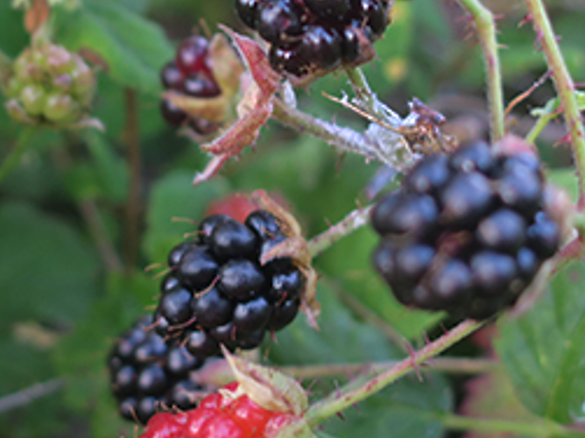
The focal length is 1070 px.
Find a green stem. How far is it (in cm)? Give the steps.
Pixel: (388, 373)
Edges: (308, 420), (485, 322)
Apparent size = √((485 − 308)² + (420 − 322)²) = 202 px
True size ≈ 1.8 cm
Distance = focal length × true size / apparent size = 1070 × 1.8 / 202 = 9.5 cm
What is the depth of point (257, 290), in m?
0.098
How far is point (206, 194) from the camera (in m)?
0.156
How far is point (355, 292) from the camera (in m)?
0.140
